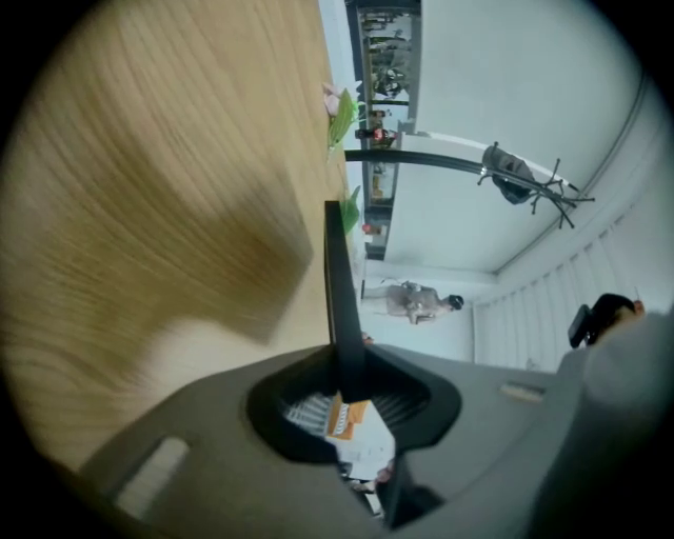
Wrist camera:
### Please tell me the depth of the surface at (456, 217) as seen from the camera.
~1.291m.

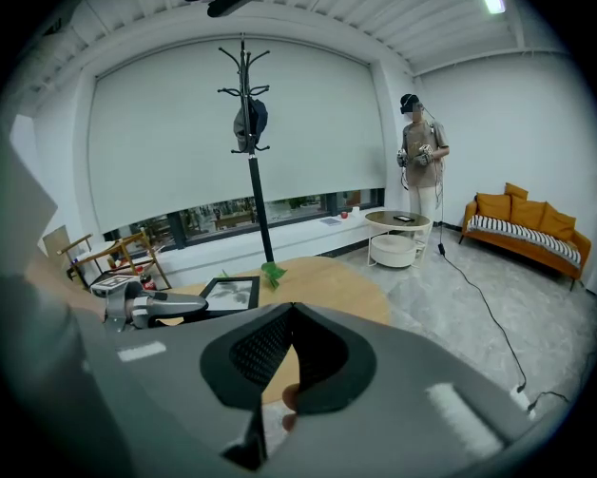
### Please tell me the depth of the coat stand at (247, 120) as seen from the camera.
~0.610m.

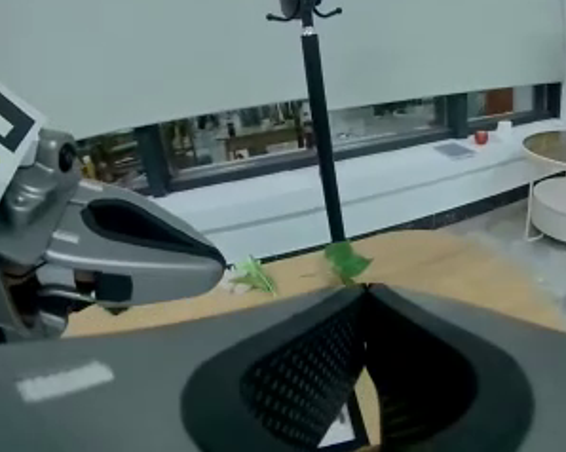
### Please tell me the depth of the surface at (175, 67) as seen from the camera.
~1.163m.

